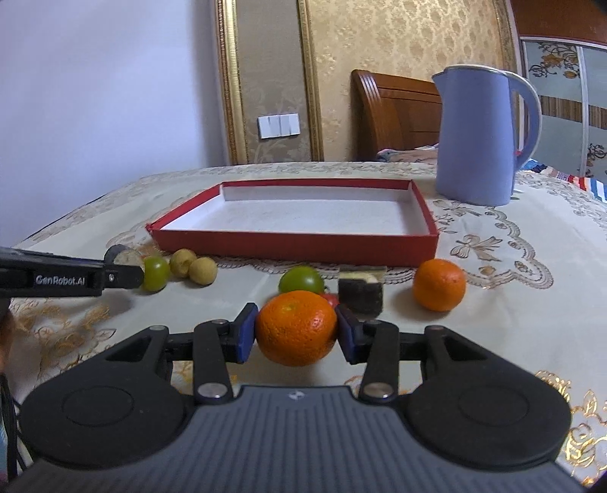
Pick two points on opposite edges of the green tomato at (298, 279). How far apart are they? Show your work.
True size ≈ 3.2 cm
Edges: (280, 279), (322, 280)
Size in the image = sqrt((322 - 280)^2 + (280 - 279)^2) = 42 px
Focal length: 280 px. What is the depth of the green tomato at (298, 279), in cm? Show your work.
Distance = focal length * true size / size in the image = 280 * 3.2 / 42 = 21.3 cm
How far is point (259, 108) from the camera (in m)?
1.018
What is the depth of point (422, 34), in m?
1.275
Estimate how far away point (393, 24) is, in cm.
117.4
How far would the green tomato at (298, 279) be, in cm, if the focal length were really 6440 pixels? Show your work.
Distance = focal length * true size / size in the image = 6440 * 3.2 / 42 = 490.7 cm
